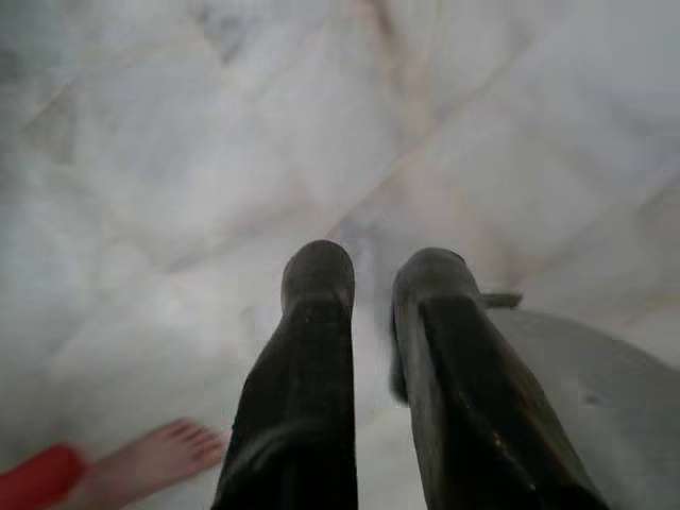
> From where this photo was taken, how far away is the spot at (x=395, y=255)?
About 655 millimeters.
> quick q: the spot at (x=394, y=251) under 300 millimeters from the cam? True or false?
False.
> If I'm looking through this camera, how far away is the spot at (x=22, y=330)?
About 799 millimeters.
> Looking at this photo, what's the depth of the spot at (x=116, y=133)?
About 682 millimeters.
